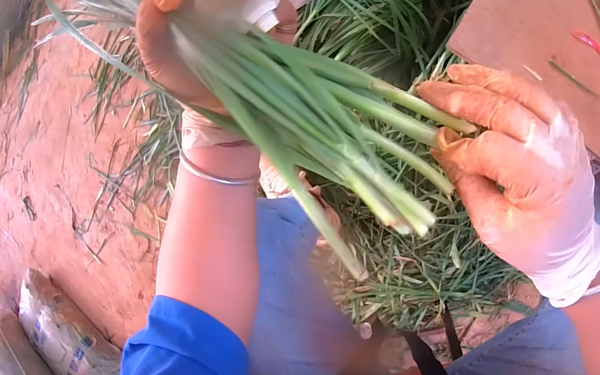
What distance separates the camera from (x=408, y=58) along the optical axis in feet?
1.79

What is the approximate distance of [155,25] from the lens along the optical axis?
0.18m

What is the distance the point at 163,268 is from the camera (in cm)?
26.5

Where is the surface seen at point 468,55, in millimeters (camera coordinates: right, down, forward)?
(164, -141, 306)

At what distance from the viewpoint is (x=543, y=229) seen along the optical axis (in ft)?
0.44

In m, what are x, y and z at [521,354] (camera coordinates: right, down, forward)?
(0.229, 0.174, 0.277)

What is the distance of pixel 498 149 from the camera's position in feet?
0.43

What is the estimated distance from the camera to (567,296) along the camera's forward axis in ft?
0.48

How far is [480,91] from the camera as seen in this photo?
0.15 metres

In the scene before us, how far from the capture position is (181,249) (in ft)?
0.84

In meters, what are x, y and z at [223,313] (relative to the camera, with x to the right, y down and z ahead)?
(-0.065, 0.100, 0.264)

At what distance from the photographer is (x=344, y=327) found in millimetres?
367

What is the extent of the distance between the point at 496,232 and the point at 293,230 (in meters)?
0.26
